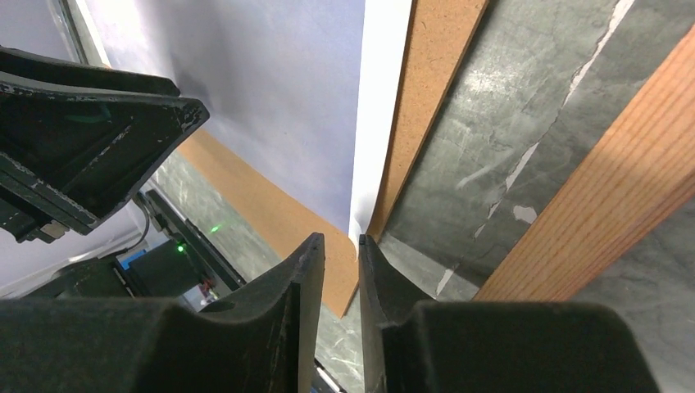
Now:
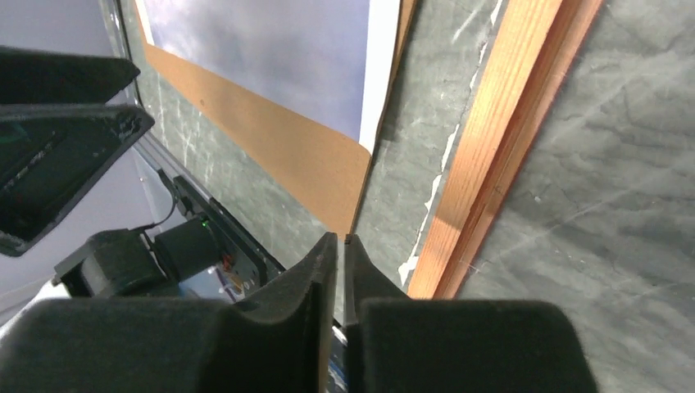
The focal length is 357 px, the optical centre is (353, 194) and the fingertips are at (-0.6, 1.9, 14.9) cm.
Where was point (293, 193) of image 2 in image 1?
[273, 248]
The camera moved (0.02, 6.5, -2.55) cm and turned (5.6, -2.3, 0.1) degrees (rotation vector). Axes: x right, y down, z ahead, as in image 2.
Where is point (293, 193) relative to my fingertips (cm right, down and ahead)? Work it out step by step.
In image 1: (273, 248)
Lens distortion: small
Corrected for the turn = (273, 248) rotated by (-5.6, 2.3, -0.1) degrees = (287, 284)
Parallax in y = 284 - 193 = 91 px
Pixels from centre = 284 - 194 = 90 px
Depth = (focal length * move down - pixels from centre * move ahead) / parallax = (357 * 6.5 - 90 * (-2.55)) / 91 = (2320.5 - (-229.5)) / 91 = 2550 / 91 = 28.0 cm
Right of the camera = (x - centre x) * depth / focal length = (293 - 353) * 28.0 / 357 = -4.7 cm
Down from the camera = (y - centre y) * depth / focal length = (193 - 194) * 28.0 / 357 = -0.1 cm
From the fingertips = (right, down, depth) - fingertips = (-4.7, -0.1, 28.0) - (-0.6, 1.9, 14.9) = (-4.1, -2.0, 13.1) cm
Between the fingers? no
